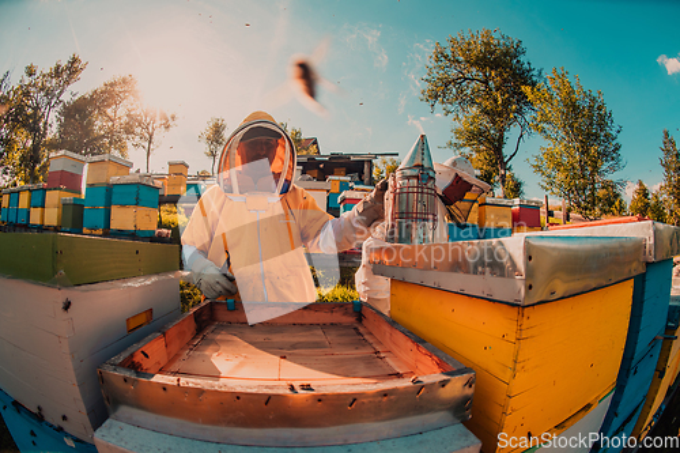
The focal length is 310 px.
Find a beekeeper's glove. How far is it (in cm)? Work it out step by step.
Pixel: (373, 204)
Edge pixels: (363, 225), (385, 178)
Size in the image = sqrt((385 - 363)^2 + (225 - 178)^2) = 52 px
Actual size: about 17.9 cm
Distance = focal length * actual size / size in the image = 310 * 17.9 / 52 = 106.7 cm
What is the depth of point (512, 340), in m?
0.480
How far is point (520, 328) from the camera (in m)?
0.473
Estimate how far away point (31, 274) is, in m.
0.537
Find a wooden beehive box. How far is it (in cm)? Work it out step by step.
Pixel: (106, 169)
Edge pixels: (87, 172), (131, 163)
Size in the image = sqrt((131 - 87)^2 + (172 - 163)^2) = 45 px
Actual size: about 39.9 cm
Distance = focal length * actual size / size in the image = 310 * 39.9 / 45 = 274.9 cm
